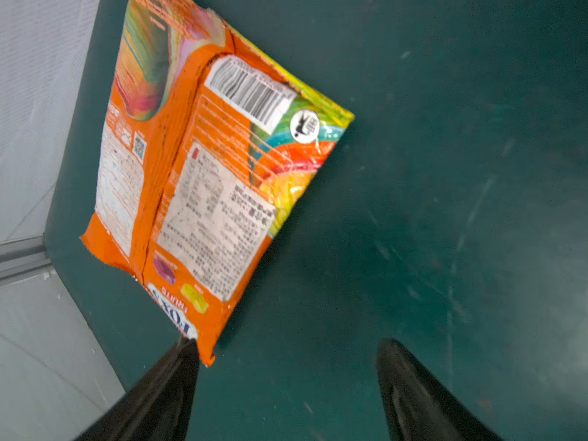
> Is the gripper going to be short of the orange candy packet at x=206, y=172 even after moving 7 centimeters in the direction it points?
No
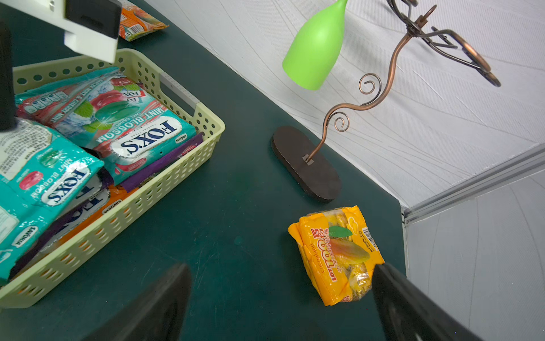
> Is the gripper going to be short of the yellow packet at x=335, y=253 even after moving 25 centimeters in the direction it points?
No
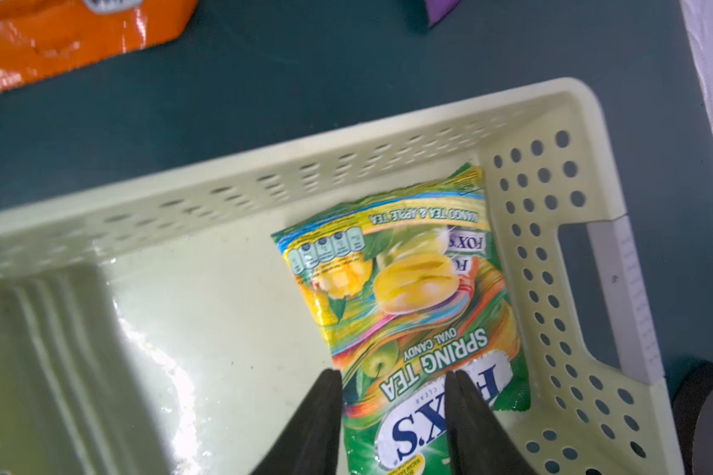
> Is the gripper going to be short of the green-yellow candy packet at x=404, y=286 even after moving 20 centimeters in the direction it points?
No
